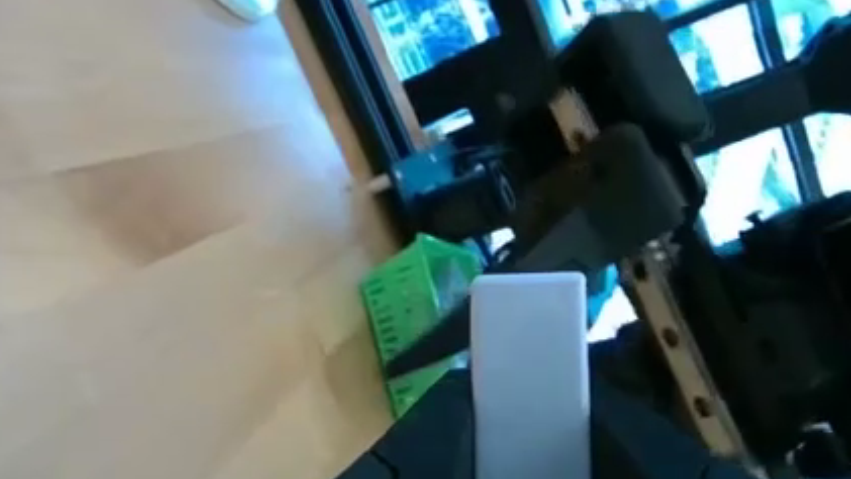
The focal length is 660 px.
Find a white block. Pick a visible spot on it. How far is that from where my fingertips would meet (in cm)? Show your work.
Where the fingertips would meet: at (517, 400), depth ≈ 11.0 cm
White block: at (528, 360), depth ≈ 9.0 cm
Forward = object depth − fingertip depth = 9.0 − 11.0 = -2.0 cm
Right of the fingertips ≈ 0.0 cm
Down from the fingertips ≈ -0.9 cm
Distance = √(forward² + right² + down²) = √((-2.0)² + 0.0² + (-0.9)²) = 2.2 cm
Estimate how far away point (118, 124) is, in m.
0.30
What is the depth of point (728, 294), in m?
0.18
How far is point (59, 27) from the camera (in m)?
0.29
